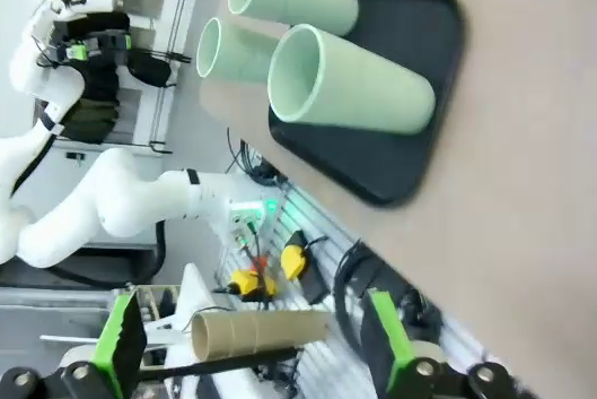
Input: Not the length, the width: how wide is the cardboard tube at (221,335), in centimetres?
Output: Approximately 7.2 centimeters
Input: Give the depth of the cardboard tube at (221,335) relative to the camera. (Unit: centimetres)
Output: Approximately 65.4 centimeters
